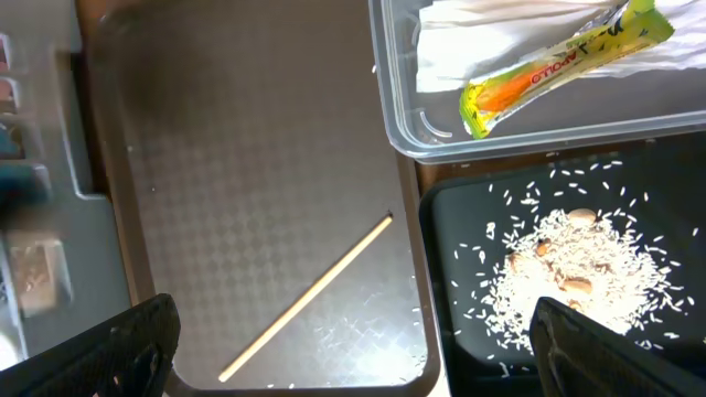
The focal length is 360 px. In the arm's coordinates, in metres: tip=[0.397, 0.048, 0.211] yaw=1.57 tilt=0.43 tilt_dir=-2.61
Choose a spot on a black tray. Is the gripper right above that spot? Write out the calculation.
Black tray: at (441, 221)
Where the gripper would land: (408, 224)
Gap right in the image ≈ 0.027 m
Gap up in the image ≈ 0.004 m
Image right, in the arm's axes = (cos(yaw), sin(yaw)) = (cos(1.57), sin(1.57)) = (0.001, 1.000)
Image up, in the arm's axes = (-sin(yaw), cos(yaw)) = (-1.000, 0.001)
Move = gap right * image right + gap up * image up = 0.027 * (0.001, 1.000) + 0.004 * (-1.000, 0.001) = (-0.004, 0.027) m
Target = tip + move = (0.397, 0.048) + (-0.004, 0.027) = (0.393, 0.075) m
Distance to move = sqrt((-0.004)^2 + 0.027^2) = 0.027 m
Lined up (within 0.02 m)? 0.027 >= 0.02, so no
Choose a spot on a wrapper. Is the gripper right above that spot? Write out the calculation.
Wrapper: at (564, 61)
Where the gripper would land: (408, 224)
Gap right in the image ≈ 0.106 m
Gap up in the image ≈ 0.119 m
Image right, in the arm's axes = (cos(yaw), sin(yaw)) = (cos(1.57), sin(1.57)) = (0.001, 1.000)
Image up, in the arm's axes = (-sin(yaw), cos(yaw)) = (-1.000, 0.001)
Move = gap right * image right + gap up * image up = 0.106 * (0.001, 1.000) + 0.119 * (-1.000, 0.001) = (-0.119, 0.106) m
Target = tip + move = (0.397, 0.048) + (-0.119, 0.106) = (0.278, 0.154) m
Distance to move = sqrt((-0.119)^2 + 0.106^2) = 0.159 m
Lined up (within 0.02 m)? 0.159 >= 0.02, so no
